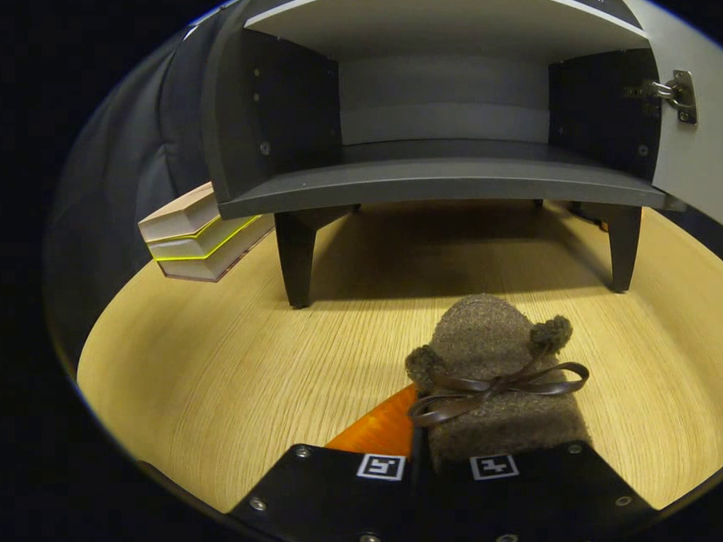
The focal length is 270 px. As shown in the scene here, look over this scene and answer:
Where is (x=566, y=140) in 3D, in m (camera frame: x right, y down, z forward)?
(0.267, -0.217, 0.256)

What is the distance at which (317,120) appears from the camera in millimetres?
305

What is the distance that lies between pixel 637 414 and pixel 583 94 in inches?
15.09

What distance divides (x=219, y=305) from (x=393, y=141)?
339mm

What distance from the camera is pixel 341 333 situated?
0.215 m

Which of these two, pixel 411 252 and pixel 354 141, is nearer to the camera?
pixel 411 252

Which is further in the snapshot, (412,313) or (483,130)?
(483,130)

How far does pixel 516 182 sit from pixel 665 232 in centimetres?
38.1

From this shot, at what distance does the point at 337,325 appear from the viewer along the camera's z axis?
0.734 ft

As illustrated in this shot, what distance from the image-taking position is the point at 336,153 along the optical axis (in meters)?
0.303

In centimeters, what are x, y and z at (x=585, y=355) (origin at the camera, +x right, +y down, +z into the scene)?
(15.5, 7.2, 13.6)

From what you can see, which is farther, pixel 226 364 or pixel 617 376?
pixel 226 364

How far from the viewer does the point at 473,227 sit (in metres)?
0.324

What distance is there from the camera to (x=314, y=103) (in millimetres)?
285

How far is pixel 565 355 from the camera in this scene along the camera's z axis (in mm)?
145

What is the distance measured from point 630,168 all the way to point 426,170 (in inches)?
7.96

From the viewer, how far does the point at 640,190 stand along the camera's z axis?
0.104 m

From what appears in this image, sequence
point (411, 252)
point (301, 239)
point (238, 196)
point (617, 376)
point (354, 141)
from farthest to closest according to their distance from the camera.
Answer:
point (354, 141)
point (411, 252)
point (301, 239)
point (238, 196)
point (617, 376)

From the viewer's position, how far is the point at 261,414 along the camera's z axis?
0.530 feet

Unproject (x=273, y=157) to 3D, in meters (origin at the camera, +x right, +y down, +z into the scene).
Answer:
(-0.089, -0.117, 0.226)

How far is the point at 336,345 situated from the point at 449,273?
0.434 ft

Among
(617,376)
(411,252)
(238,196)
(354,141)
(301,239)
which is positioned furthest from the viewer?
(354,141)

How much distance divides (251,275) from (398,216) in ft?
0.730
